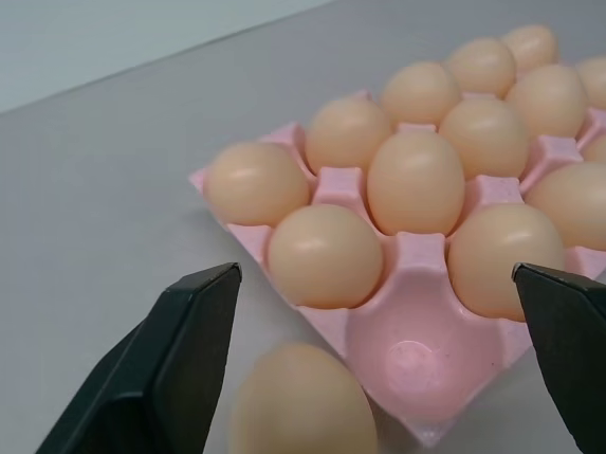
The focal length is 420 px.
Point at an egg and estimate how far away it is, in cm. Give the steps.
Location: (501, 236)
Endpoints: (465, 306), (539, 211)
Size in pixels = √((539 - 465)² + (306 - 211)²) = 120 px
Real size ≈ 4.0 cm
Depth = focal length · real size / size in pixels = 420 · 4.0 / 120 = 14.0 cm
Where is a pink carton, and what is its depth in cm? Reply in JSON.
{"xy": [421, 353], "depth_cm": 15.1}
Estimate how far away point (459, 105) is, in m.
0.178
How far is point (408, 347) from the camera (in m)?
0.151
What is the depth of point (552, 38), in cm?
23.8
